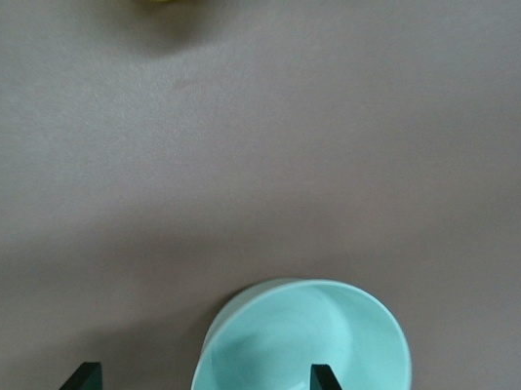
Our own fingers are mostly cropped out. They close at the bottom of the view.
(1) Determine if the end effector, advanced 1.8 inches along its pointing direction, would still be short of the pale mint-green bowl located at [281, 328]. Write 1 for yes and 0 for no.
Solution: 1
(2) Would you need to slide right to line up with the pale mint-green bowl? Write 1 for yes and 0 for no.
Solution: 1
